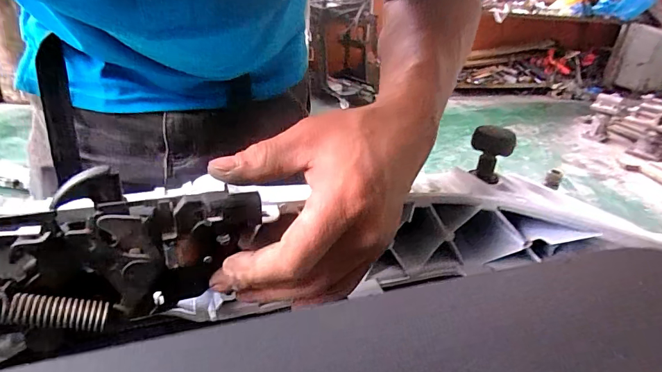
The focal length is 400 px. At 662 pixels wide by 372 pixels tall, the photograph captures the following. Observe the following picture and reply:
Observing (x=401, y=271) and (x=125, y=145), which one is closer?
(x=401, y=271)

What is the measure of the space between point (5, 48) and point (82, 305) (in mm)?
2763

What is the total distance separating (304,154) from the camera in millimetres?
226

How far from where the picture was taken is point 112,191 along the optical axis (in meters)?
0.208

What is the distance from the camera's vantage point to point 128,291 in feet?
0.702

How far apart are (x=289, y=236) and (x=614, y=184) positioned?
2.546 m

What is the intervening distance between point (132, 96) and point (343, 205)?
0.366 metres

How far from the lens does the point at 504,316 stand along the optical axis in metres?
0.344

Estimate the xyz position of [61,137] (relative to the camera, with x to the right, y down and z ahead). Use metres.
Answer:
(-0.316, -0.057, 0.464)

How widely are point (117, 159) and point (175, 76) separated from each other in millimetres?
128

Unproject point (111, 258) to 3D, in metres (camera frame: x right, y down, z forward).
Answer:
(-0.115, 0.038, 0.207)

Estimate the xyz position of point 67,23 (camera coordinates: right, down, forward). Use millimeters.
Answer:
(-250, -154, 377)

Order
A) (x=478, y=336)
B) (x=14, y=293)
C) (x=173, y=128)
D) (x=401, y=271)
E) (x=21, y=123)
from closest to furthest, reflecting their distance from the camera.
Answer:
1. (x=14, y=293)
2. (x=401, y=271)
3. (x=478, y=336)
4. (x=173, y=128)
5. (x=21, y=123)

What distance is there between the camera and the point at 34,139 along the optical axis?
1.674ft

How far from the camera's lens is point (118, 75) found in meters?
0.449

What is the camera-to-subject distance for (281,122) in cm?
51.9

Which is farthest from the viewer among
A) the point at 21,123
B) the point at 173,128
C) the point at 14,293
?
the point at 21,123

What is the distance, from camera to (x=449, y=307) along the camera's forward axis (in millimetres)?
385

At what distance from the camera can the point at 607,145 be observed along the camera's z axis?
2.447m

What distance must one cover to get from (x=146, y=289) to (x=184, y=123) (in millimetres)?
296

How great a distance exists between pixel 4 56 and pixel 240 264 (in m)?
2.805

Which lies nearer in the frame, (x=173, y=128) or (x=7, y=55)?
(x=173, y=128)

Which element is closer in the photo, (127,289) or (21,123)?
(127,289)
